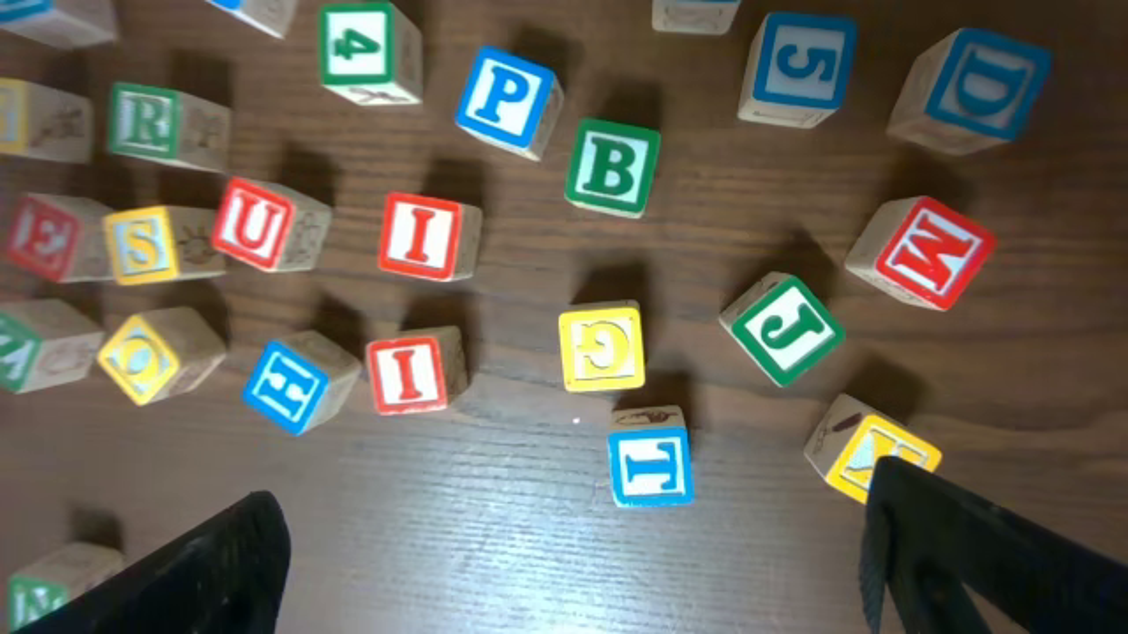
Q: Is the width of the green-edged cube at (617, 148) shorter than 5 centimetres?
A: Yes.
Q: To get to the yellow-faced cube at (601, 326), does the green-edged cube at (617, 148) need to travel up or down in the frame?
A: Down.
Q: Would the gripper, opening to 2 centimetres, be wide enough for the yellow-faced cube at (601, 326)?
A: No.
